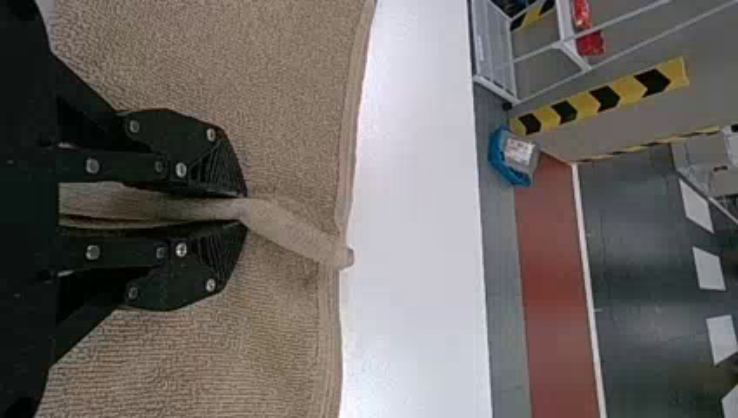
Depth comparison between the surface at x=721, y=169 and the surface at x=559, y=232: which is farther? the surface at x=721, y=169
Farther one, the surface at x=422, y=392 or the surface at x=505, y=94? the surface at x=505, y=94
Roughly how far is the surface at x=505, y=94 from the surface at x=442, y=229 in the actual scene? 191.2 centimetres
How much more remote from the camera is the surface at x=442, y=229 than the surface at x=335, y=126? 6.9 centimetres
How far are the surface at x=411, y=220 and the surface at x=559, y=232 from each other? 239.1 centimetres
The surface at x=411, y=220 is how far from the camera? 31.9 centimetres
I'm wondering how far the surface at x=721, y=169 is from the surface at x=335, y=126. 827.8 centimetres
